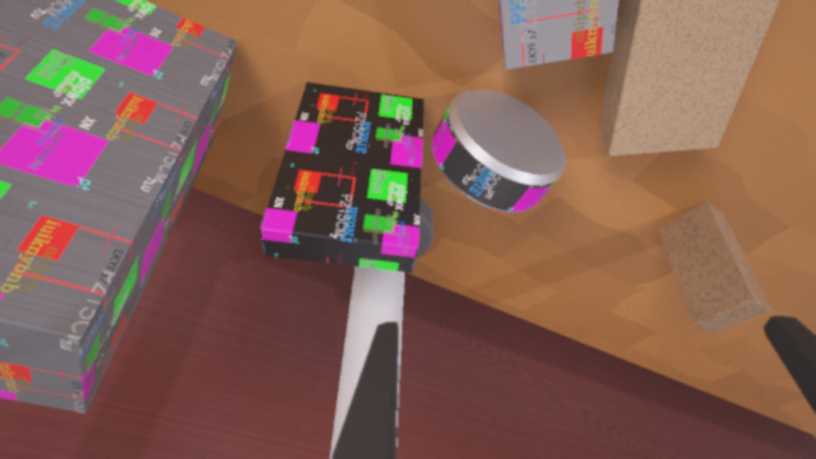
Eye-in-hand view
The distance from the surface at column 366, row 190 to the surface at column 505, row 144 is 0.090 m.
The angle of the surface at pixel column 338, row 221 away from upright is 0 degrees.
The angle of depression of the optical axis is 40 degrees.
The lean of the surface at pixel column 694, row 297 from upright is 0 degrees.
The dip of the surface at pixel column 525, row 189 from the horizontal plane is 16 degrees.
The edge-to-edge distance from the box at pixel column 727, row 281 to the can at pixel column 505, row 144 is 0.159 m.
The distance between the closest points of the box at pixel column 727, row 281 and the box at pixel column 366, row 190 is 0.241 m.
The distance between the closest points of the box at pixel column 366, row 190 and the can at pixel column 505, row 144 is 0.007 m.
